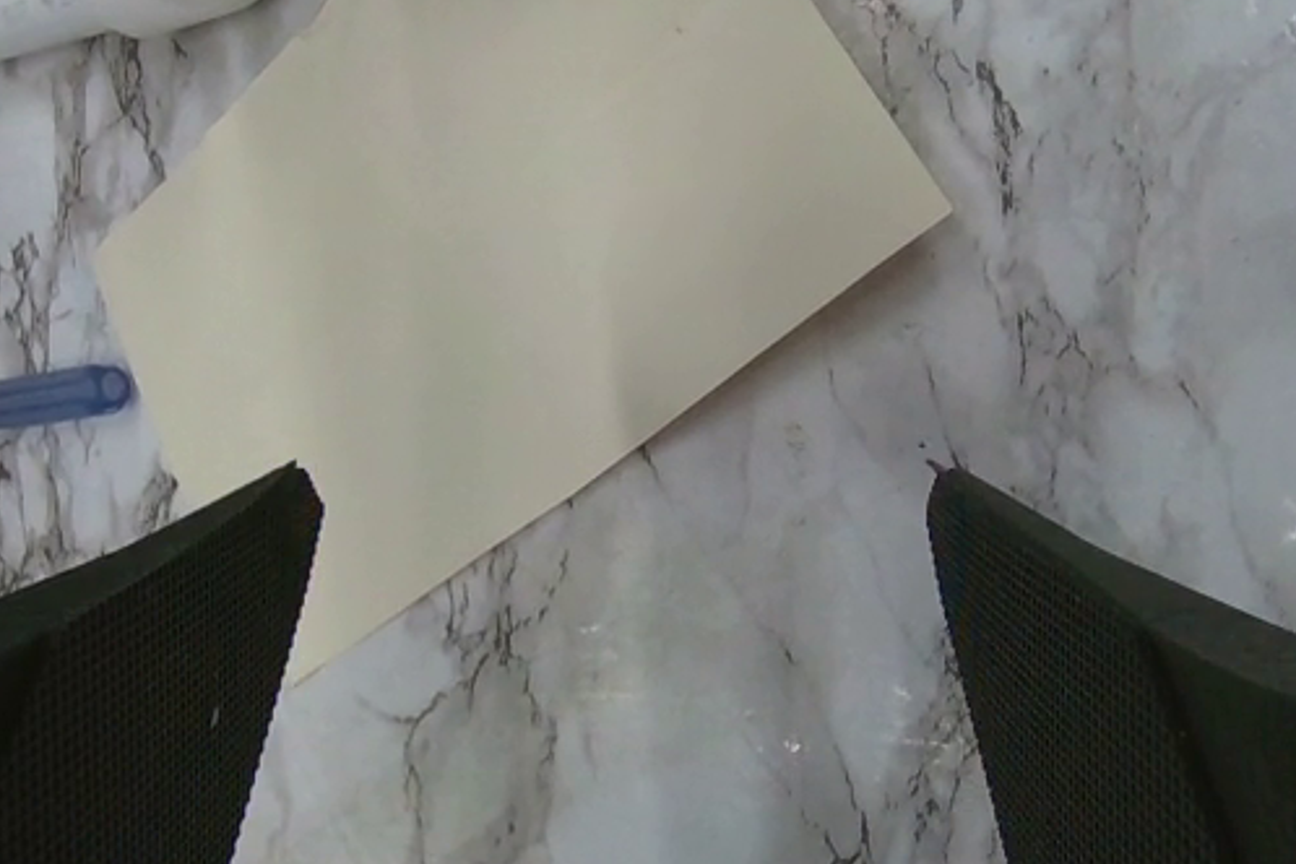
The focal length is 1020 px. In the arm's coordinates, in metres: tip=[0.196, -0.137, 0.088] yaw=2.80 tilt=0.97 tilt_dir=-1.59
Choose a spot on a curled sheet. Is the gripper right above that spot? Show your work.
Curled sheet: pixel (568, 157)
Spot straight below the gripper: (784, 462)
Offset right in the picture ≈ -0.050 m
Offset up in the picture ≈ 0.069 m
Picture right, in the arm's axes = (cos(yaw), sin(yaw)) = (cos(2.80), sin(2.80)) = (-0.942, 0.335)
Picture up, in the arm's axes = (-sin(yaw), cos(yaw)) = (-0.335, -0.942)
Move = offset right × picture right + offset up × picture up = -0.050 × (-0.942, 0.335) + 0.069 × (-0.335, -0.942) = (0.024, -0.082) m
New position = tip + move = (0.196, -0.137) + (0.024, -0.082) = (0.220, -0.219) m
Distance to move = √(0.024² + (-0.082)²) = 0.085 m
Lined up (within 0.02 m)? 0.085 ≥ 0.02, so no
